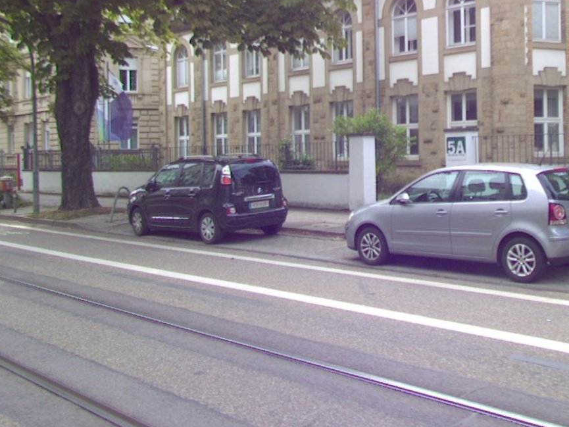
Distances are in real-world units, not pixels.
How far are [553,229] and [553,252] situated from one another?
27cm

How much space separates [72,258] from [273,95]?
17.8 meters

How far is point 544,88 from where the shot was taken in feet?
65.9

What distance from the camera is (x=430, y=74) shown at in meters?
21.7

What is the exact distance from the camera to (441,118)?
21504mm

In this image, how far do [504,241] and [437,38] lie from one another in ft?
48.4

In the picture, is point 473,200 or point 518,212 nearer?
point 518,212

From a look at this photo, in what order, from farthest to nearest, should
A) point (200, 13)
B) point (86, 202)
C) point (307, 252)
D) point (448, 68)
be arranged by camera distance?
1. point (448, 68)
2. point (86, 202)
3. point (200, 13)
4. point (307, 252)

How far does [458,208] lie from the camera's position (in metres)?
8.49

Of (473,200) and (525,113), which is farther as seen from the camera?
(525,113)

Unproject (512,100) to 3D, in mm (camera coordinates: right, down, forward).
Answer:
(7051, -3348, 19436)

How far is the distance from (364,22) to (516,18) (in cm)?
616

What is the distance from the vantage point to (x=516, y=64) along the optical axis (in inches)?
763

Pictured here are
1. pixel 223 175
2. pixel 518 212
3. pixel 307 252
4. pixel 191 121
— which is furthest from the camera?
pixel 191 121

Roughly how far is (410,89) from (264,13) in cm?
901

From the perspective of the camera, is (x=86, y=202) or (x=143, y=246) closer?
(x=143, y=246)

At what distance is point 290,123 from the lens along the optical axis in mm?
27468

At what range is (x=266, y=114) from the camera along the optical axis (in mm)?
28258

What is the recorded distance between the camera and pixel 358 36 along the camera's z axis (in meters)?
24.1

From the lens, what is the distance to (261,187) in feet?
42.2

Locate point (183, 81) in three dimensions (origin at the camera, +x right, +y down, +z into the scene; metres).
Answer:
(-4.95, -6.41, 33.29)

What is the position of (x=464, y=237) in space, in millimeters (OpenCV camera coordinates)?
(2339, 309, 8380)

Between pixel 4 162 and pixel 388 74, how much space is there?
36285 millimetres
